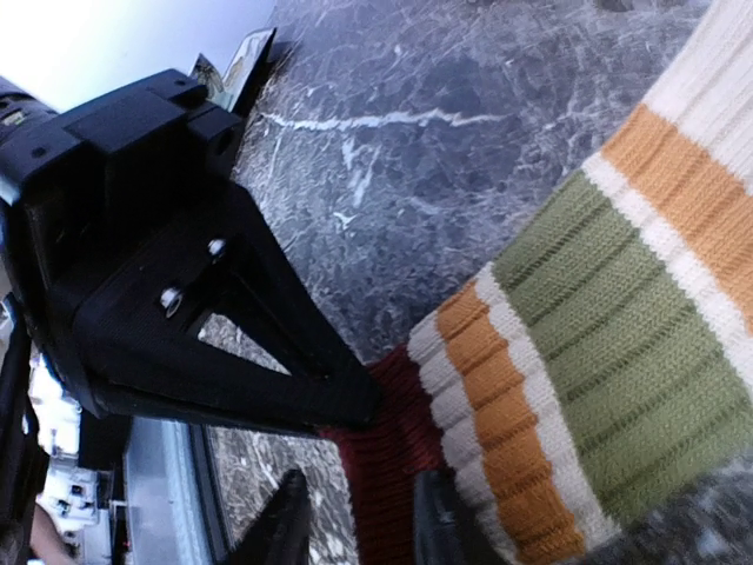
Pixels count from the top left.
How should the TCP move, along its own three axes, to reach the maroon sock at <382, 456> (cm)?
0.4 cm to the right, 0.0 cm up and 1.1 cm forward
